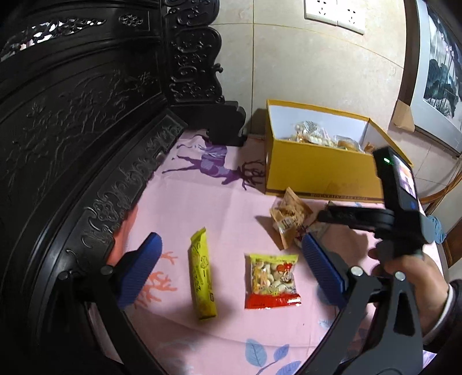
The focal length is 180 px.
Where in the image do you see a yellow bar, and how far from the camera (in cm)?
[202, 273], 20.5 cm

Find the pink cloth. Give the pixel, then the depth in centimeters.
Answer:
(202, 202), 32.3 centimeters

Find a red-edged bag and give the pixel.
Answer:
(270, 281)

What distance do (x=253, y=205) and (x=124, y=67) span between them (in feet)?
1.138

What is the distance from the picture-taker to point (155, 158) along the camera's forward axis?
1.037ft

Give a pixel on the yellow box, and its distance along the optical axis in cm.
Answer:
[319, 170], 27.1 cm

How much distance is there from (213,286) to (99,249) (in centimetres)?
16.3

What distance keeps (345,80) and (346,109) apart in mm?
91

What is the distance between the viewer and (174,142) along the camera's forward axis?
1.231ft

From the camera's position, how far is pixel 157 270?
0.741ft

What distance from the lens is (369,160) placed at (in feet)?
0.775

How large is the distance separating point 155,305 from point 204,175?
27.1 cm

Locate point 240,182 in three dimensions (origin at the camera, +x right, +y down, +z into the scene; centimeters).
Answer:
(1.9, -0.1, 35.6)

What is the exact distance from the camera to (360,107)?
387mm

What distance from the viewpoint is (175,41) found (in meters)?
0.289

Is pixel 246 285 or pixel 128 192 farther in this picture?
pixel 128 192

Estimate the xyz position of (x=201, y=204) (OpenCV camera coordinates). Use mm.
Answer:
(-54, 39, 319)

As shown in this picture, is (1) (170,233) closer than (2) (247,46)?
Yes

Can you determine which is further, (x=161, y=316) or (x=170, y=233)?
(x=170, y=233)

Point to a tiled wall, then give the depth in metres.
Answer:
(317,72), 0.359 metres

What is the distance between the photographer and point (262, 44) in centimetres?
33.9

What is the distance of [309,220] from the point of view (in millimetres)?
287
